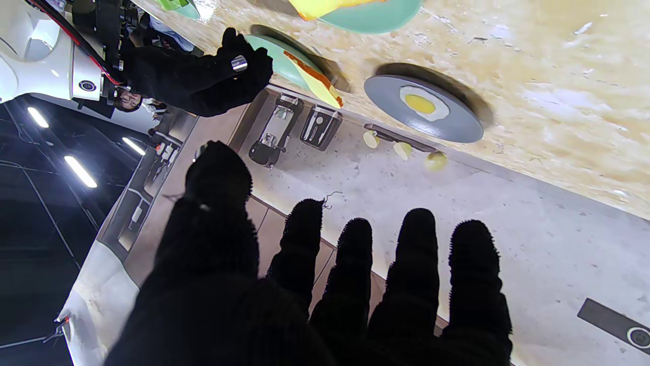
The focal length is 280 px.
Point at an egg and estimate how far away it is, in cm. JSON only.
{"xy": [420, 100], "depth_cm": 38.9}
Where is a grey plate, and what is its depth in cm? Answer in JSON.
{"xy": [457, 128], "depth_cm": 40.3}
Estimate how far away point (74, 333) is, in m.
0.980
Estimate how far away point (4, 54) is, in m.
0.213
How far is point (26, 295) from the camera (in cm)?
236.8
